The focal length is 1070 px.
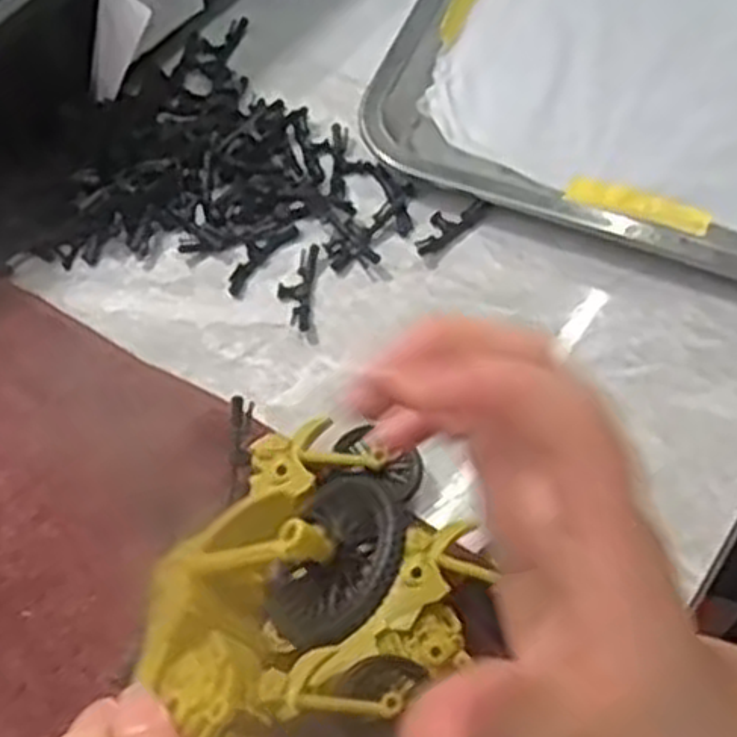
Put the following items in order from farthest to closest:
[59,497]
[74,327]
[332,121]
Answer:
[332,121] → [74,327] → [59,497]

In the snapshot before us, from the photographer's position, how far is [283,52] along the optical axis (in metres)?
0.60

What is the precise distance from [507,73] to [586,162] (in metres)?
0.07

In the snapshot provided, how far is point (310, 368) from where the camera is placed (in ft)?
1.61

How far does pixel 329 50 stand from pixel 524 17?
111 millimetres

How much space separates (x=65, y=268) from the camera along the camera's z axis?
1.687ft

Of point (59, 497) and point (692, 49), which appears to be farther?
point (692, 49)

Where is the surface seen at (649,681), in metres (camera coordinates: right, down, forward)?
(0.067, 0.075, 0.255)

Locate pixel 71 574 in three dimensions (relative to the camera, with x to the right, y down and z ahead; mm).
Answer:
(-120, 83, 422)

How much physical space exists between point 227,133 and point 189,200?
1.75 inches

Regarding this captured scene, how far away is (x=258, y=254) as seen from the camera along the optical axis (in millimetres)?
521

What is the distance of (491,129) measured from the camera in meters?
0.58

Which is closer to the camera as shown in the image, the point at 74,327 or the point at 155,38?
the point at 74,327

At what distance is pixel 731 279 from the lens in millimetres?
515

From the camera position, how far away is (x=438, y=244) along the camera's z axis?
532mm

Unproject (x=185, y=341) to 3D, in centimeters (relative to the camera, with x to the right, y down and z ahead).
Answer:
(-8.5, -1.2, 49.6)

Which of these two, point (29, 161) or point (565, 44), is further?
point (565, 44)

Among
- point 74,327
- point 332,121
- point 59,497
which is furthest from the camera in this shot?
point 332,121

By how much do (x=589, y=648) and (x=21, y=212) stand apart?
38.3 cm

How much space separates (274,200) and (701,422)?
0.735 feet

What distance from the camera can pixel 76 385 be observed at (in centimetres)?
46.6

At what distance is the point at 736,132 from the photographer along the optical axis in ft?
1.94

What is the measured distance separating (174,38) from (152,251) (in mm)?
152
